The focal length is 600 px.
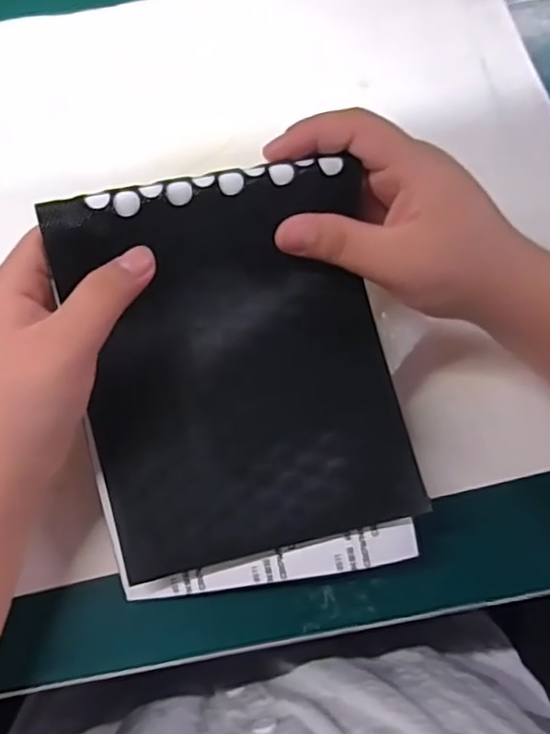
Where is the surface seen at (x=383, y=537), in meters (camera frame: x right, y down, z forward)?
(0.044, 0.075, 0.280)

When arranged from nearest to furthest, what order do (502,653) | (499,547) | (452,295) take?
1. (452,295)
2. (499,547)
3. (502,653)

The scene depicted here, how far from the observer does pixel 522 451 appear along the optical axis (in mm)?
330

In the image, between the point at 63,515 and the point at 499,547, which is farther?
the point at 499,547

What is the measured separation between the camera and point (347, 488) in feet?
0.89

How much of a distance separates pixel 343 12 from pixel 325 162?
199mm

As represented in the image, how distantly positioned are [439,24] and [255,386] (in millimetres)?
283

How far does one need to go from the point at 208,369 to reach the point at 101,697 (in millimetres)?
274

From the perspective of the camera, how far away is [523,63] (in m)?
0.41

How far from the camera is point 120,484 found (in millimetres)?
261

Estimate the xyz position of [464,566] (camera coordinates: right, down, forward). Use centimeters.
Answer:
(8.9, 9.8, 32.2)

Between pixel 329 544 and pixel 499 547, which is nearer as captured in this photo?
pixel 329 544

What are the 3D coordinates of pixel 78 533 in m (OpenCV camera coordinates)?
(-0.099, 0.081, 0.286)

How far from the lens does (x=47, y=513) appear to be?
0.28m

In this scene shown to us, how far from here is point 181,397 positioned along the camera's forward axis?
0.875 feet

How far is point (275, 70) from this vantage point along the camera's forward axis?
1.279 ft

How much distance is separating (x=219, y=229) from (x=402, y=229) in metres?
0.07

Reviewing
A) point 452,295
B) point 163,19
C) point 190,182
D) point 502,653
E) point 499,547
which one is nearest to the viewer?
point 190,182

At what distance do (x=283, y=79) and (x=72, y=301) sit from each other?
245 mm

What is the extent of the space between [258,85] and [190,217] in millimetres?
191

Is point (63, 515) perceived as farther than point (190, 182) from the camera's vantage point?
Yes

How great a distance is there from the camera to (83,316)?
0.731 feet

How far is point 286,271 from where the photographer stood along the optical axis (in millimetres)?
270
